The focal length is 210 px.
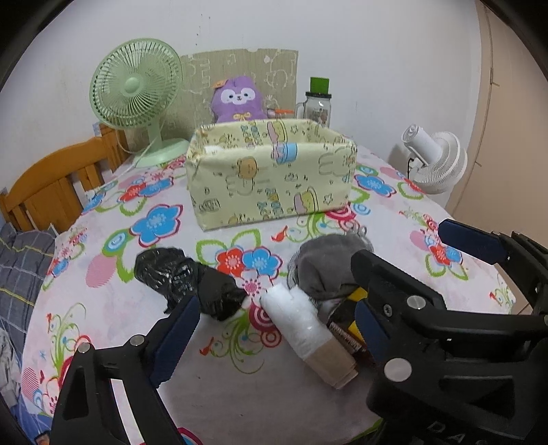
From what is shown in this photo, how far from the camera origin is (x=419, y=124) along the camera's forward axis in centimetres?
67.7

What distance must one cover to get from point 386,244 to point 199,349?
0.768 feet

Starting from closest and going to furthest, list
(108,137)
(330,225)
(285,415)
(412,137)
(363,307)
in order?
(363,307), (285,415), (330,225), (108,137), (412,137)

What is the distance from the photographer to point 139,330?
150 millimetres

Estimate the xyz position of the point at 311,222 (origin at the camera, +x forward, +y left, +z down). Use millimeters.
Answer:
(264, -45, -21)

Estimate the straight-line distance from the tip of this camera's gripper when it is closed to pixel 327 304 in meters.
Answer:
0.053

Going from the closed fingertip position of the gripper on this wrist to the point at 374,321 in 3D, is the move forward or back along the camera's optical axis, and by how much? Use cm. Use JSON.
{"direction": "back", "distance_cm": 6.1}

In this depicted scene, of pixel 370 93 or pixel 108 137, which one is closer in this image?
pixel 108 137

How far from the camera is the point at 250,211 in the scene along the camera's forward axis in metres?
0.243

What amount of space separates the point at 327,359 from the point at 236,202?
0.180m

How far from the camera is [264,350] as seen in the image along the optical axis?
5.85 inches

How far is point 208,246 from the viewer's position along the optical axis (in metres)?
0.232

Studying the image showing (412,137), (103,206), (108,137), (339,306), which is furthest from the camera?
(412,137)

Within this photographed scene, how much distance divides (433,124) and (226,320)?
3.718 feet

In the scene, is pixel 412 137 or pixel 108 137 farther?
pixel 412 137

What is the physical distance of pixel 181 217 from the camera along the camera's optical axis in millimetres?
271

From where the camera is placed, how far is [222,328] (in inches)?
6.34

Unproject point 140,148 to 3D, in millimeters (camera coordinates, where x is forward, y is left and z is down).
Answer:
(536, 443, -298)

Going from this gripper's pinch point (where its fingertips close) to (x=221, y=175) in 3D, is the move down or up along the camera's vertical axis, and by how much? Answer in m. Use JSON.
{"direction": "up", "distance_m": 0.099}

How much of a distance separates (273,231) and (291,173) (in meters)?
0.072

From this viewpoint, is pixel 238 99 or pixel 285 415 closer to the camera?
pixel 285 415

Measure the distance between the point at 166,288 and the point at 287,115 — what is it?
0.541m

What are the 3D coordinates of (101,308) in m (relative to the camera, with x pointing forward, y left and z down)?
(0.159, 0.188, 0.074)

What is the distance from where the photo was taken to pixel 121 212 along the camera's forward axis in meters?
0.285

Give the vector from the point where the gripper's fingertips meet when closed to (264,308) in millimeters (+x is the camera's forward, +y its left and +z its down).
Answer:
(35, 9, 21)

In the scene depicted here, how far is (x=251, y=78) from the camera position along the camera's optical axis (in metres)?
0.489

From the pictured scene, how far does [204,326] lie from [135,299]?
0.083 metres
